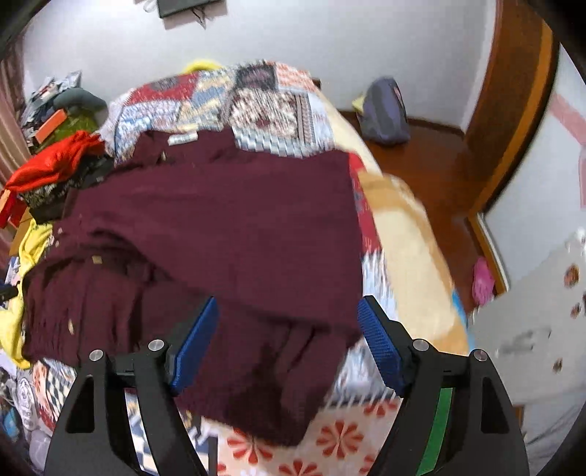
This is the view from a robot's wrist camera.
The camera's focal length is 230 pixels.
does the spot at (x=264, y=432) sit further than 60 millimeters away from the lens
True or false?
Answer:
True
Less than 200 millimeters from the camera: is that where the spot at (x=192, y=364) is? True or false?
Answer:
True
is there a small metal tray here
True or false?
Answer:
False
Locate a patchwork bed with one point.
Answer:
(x=278, y=106)
